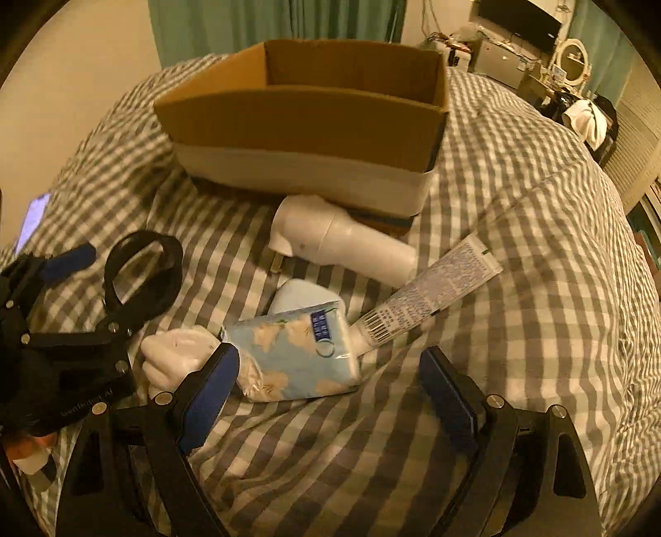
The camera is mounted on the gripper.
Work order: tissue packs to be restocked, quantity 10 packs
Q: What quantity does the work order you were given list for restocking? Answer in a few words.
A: 10 packs
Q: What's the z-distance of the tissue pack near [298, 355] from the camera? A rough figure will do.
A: 138 mm
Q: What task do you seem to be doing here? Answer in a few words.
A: Possibly packing items into a box
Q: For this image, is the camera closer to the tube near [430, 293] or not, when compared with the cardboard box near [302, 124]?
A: no
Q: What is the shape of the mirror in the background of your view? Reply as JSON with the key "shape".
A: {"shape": "oval"}
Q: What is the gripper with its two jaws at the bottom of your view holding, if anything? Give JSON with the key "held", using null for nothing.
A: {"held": null}
